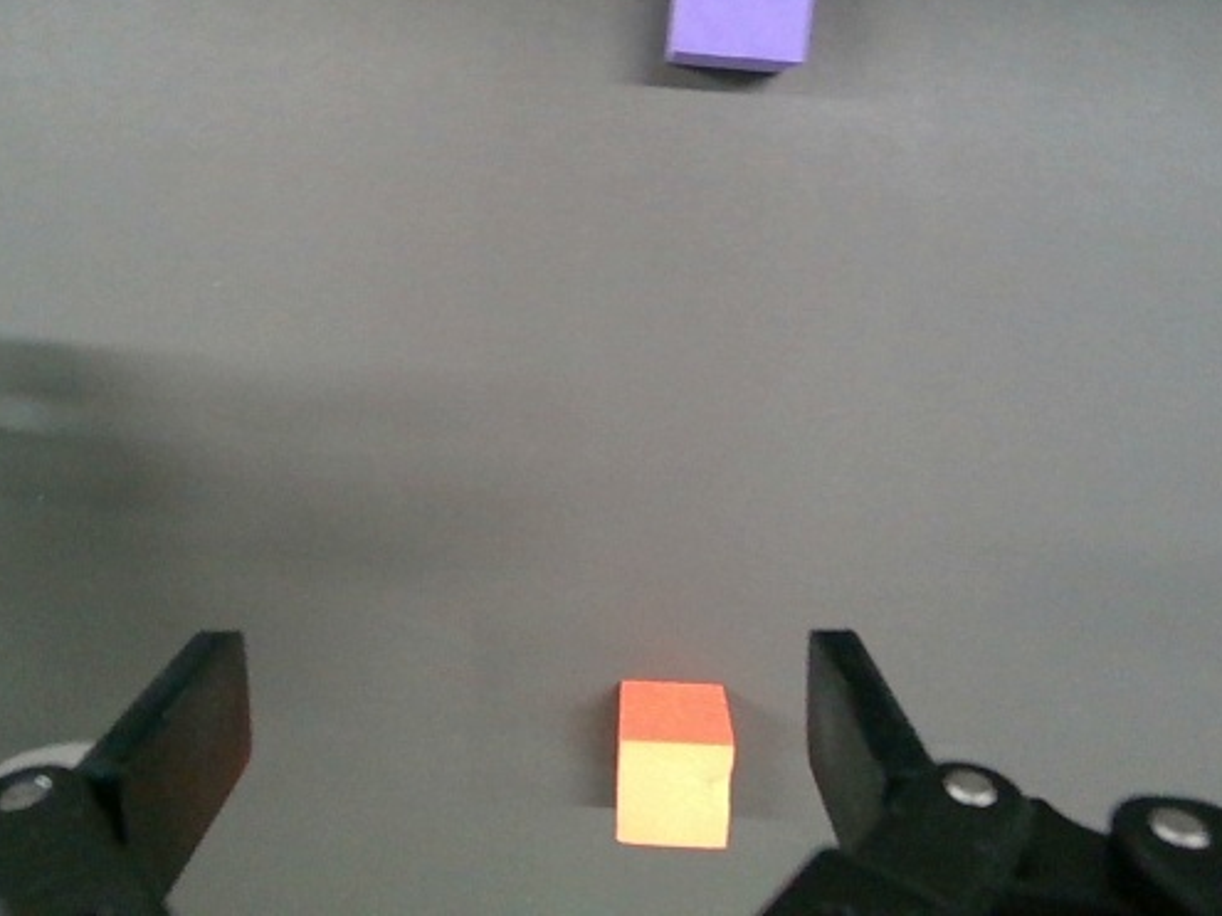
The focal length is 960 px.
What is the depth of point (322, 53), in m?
0.52
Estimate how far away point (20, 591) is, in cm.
57.6
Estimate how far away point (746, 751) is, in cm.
57.3
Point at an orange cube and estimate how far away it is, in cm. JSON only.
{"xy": [677, 741], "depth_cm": 51.4}
